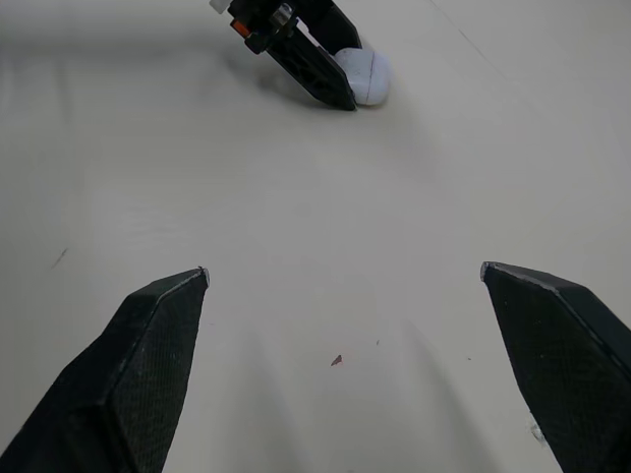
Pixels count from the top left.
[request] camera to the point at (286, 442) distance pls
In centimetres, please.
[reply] 15.5 cm
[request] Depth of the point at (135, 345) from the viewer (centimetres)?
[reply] 6.5 cm
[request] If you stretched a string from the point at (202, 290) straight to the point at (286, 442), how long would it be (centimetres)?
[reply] 9.2 cm
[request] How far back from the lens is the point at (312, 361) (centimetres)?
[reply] 17.7 cm
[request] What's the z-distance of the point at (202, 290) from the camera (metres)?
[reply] 0.096 m
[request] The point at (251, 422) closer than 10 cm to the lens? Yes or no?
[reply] no
